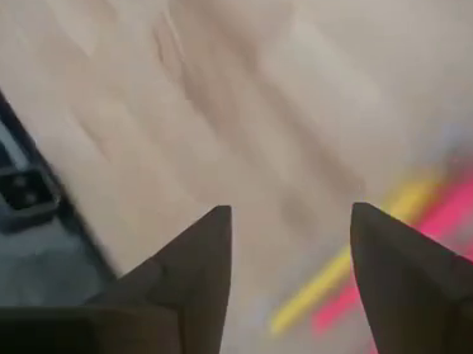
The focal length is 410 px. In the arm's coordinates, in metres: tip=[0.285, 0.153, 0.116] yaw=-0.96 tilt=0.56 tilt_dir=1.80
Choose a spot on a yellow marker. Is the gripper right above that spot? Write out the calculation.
Yellow marker: pixel (406, 204)
Going straight down, the gripper lands at: (396, 152)
Gap right in the image ≈ 0.008 m
Gap up in the image ≈ -0.027 m
Image right, in the arm's axes = (cos(yaw), sin(yaw)) = (cos(-0.96), sin(-0.96)) = (0.574, -0.819)
Image up, in the arm's axes = (-sin(yaw), cos(yaw)) = (0.819, 0.574)
Move = gap right * image right + gap up * image up = 0.008 * (0.574, -0.819) + (-0.027) * (0.819, 0.574) = (-0.018, -0.022) m
Target = tip + move = (0.285, 0.153) + (-0.018, -0.022) = (0.267, 0.131) m
Distance to move = sqrt((-0.018)^2 + (-0.022)^2) = 0.028 m
Lined up (within 0.02 m)? 0.028 >= 0.02, so no
